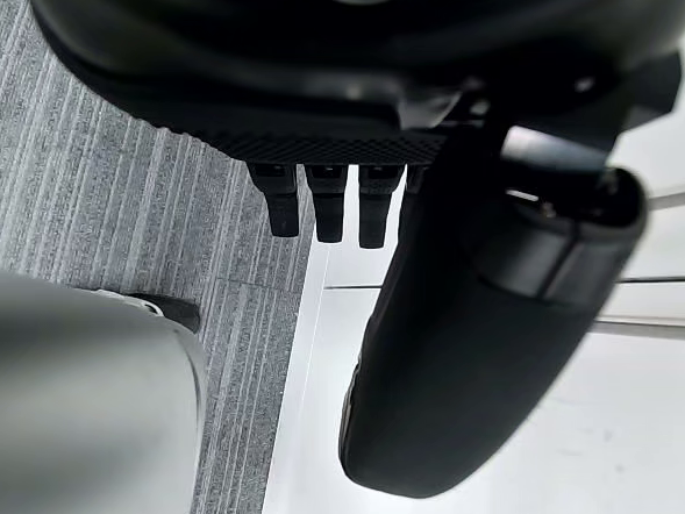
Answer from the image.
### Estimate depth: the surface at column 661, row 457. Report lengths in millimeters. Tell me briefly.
Somewhere near 160 millimetres.

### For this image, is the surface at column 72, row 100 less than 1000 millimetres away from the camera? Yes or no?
Yes

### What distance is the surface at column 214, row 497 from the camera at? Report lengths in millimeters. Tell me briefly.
I'd estimate 559 millimetres.

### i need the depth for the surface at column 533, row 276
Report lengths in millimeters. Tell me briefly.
42 millimetres, roughly.

